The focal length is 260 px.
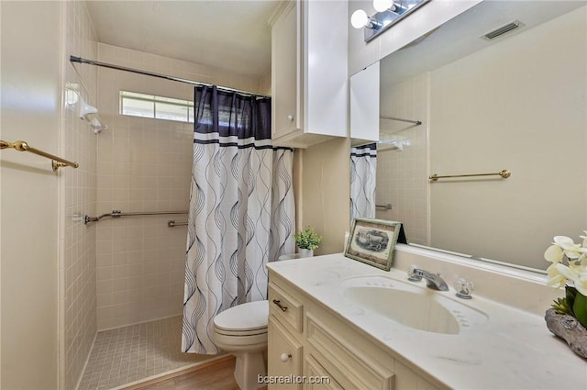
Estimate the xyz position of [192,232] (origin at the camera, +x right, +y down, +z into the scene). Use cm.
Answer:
(-70, 26, 179)

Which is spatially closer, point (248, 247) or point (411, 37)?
point (411, 37)

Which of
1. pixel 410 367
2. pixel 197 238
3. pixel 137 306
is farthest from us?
pixel 137 306

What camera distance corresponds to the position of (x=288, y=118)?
1.57 meters

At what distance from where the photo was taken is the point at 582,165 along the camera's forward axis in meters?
0.73

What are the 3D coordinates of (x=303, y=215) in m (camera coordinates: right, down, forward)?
(0.08, 0.16, 2.05)

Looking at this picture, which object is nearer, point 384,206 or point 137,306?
point 384,206

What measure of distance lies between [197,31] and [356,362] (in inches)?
89.4

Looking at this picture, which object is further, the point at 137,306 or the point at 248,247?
the point at 137,306

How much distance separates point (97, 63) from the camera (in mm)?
1621

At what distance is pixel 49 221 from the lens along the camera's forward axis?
1.16 m

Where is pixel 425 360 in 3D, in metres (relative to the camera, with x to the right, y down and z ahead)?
(0.28, 0.35, 0.56)

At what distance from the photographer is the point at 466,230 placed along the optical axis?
1017 mm

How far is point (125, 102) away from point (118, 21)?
0.67 m

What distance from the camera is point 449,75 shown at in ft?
3.54

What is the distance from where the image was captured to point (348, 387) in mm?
753

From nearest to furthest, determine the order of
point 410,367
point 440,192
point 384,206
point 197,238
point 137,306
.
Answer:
point 410,367 → point 440,192 → point 384,206 → point 197,238 → point 137,306

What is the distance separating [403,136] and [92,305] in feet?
8.31

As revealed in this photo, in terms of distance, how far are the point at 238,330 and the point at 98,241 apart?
1.58 m

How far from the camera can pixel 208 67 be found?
8.40 ft

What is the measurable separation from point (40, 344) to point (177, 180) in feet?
5.46

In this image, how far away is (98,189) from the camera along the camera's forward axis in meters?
2.21

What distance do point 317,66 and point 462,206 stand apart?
41.0 inches
